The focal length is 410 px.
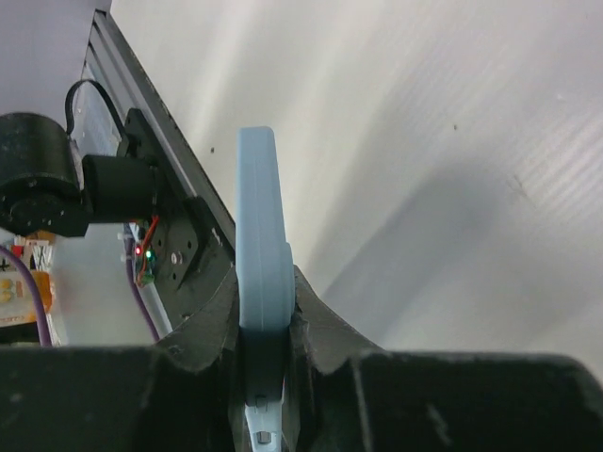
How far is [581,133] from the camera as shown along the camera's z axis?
147 millimetres

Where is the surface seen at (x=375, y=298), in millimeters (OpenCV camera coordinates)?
(37, 37, 210)

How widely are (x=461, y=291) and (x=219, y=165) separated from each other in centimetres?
20.3

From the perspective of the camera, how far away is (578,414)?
0.107 ft

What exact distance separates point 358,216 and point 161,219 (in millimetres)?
214

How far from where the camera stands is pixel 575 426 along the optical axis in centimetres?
3.2

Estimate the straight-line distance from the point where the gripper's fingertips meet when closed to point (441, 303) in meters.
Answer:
0.085

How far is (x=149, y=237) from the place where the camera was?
0.370m

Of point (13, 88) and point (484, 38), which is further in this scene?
point (13, 88)

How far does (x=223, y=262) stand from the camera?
30.4 centimetres

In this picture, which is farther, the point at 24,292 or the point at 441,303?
the point at 24,292

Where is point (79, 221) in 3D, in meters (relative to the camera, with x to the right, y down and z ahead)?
(-0.178, -0.003, 0.313)

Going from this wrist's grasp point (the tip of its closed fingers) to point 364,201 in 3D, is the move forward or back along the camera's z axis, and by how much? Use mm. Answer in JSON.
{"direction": "forward", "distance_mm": 65}

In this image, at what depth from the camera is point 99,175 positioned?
1.067ft

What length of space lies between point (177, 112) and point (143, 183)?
0.233 feet

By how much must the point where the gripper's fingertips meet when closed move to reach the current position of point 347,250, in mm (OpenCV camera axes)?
(37, -4, 74)

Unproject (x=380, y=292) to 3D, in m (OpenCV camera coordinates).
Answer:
(0.039, 0.033, 0.208)

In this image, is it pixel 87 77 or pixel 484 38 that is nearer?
pixel 484 38

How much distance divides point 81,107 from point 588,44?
606 millimetres

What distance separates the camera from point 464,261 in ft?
0.582

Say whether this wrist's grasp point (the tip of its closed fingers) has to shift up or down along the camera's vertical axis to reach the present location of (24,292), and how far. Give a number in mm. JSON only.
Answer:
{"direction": "down", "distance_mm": 98}

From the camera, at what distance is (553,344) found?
0.507 ft

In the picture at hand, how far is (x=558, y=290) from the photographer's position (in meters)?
0.153

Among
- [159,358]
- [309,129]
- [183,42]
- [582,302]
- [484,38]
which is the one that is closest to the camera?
[159,358]

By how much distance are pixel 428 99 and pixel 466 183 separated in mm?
42

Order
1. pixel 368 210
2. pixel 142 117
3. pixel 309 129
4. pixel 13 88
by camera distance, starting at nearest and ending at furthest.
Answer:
pixel 368 210 → pixel 309 129 → pixel 142 117 → pixel 13 88
